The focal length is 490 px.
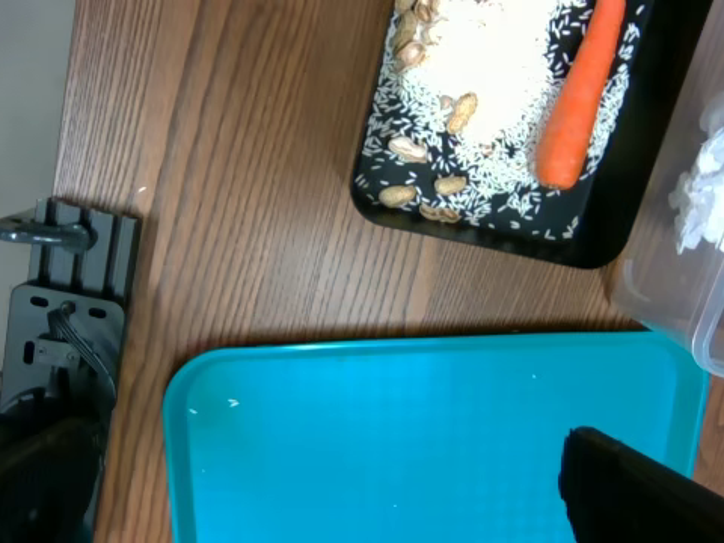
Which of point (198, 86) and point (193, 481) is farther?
point (193, 481)

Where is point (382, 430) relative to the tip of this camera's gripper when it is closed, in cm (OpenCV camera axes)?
(2.2, 8.8, 28.2)

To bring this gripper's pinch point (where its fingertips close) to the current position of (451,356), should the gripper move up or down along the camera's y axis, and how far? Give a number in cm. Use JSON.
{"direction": "down", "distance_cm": 3.0}

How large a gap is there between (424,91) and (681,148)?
0.181 meters

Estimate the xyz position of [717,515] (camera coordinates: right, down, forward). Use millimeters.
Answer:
(45, 31, 64)

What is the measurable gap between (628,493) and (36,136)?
1227 mm

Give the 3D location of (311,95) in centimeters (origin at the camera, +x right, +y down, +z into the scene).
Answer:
(-3.3, -11.4, 31.5)

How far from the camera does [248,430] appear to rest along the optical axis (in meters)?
0.361

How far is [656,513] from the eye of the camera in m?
0.072

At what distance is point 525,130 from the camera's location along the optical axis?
0.338 meters

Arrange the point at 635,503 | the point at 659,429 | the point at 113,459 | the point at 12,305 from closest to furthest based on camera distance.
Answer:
the point at 635,503 → the point at 12,305 → the point at 113,459 → the point at 659,429

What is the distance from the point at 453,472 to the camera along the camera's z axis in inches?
15.59

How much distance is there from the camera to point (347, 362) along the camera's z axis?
0.360 m

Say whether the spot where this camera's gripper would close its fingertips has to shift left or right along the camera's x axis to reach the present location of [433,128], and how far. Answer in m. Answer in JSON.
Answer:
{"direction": "right", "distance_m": 0.054}

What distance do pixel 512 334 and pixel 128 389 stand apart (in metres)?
0.284

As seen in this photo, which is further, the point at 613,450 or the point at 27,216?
the point at 27,216

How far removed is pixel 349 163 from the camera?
0.329m

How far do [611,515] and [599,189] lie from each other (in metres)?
0.315

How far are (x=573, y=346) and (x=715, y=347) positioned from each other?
0.288 ft

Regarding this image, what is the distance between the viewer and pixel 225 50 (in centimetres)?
30.1

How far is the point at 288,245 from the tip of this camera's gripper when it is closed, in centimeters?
24.9

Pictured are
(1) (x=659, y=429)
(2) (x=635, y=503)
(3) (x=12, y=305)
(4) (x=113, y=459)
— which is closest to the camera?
(2) (x=635, y=503)

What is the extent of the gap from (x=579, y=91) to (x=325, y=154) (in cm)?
16.7

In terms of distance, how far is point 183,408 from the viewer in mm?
347

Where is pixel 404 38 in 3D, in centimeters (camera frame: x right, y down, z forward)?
(2.7, -14.6, 30.9)

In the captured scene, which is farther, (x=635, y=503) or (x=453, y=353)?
(x=453, y=353)

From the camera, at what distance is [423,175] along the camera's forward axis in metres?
0.335
